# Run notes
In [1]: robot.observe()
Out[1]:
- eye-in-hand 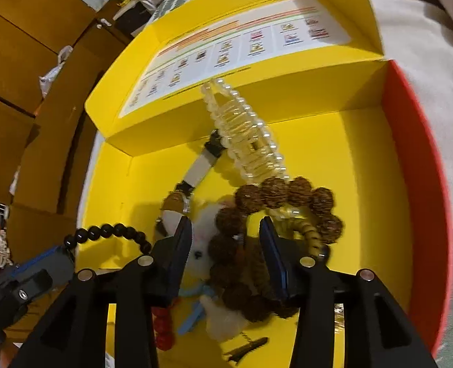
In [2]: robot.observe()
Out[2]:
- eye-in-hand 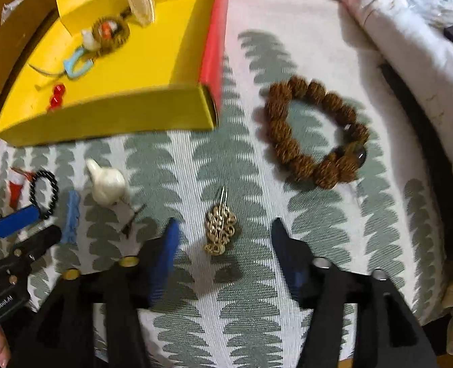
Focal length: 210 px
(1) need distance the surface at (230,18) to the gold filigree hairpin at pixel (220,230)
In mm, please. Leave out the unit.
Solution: 238
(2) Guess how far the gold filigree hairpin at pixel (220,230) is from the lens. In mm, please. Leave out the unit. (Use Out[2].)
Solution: 154
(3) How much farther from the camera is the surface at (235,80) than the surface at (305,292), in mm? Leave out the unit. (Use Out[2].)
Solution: 105
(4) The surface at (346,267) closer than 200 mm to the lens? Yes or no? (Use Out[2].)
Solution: Yes.
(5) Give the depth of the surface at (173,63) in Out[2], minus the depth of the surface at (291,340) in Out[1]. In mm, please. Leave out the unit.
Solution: 65
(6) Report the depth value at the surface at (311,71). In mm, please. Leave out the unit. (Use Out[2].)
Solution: 175
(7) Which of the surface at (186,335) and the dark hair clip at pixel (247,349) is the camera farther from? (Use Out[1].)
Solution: surface at (186,335)
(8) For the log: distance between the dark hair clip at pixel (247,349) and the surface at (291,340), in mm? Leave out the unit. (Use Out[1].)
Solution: 35
